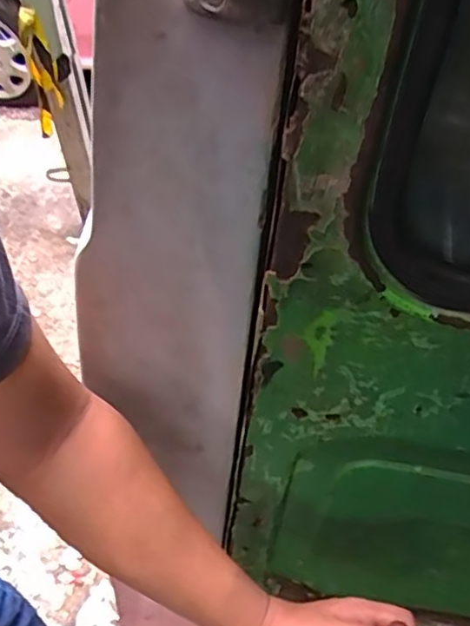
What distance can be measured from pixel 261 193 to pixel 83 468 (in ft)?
0.70

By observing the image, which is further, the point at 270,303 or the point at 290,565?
the point at 290,565

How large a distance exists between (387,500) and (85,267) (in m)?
0.31

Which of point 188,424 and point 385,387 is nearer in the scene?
point 385,387

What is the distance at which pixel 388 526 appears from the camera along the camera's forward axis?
0.54m

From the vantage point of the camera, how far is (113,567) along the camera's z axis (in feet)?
1.43

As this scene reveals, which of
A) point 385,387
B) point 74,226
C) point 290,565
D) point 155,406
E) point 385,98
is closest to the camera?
point 385,98

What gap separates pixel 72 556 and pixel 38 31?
3.760 feet

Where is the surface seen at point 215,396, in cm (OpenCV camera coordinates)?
(-1.6, 6.8, 51.2)

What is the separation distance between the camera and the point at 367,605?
1.526 feet

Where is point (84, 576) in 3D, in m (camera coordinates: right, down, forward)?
(-0.290, 0.508, 1.195)

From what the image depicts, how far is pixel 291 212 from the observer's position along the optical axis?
0.35m

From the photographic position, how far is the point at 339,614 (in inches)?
17.80

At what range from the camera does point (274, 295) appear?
1.282 ft

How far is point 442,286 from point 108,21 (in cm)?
23.6

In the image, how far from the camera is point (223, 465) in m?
0.57

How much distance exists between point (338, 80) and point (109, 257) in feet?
0.65

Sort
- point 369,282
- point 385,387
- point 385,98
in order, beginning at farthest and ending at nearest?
point 385,387 > point 369,282 > point 385,98

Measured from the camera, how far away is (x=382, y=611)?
46.0cm

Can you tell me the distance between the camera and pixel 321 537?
1.894ft

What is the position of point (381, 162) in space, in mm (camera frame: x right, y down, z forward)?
(78, -79, 335)

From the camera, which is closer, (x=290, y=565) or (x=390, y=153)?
(x=390, y=153)

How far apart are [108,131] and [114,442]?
0.669 ft
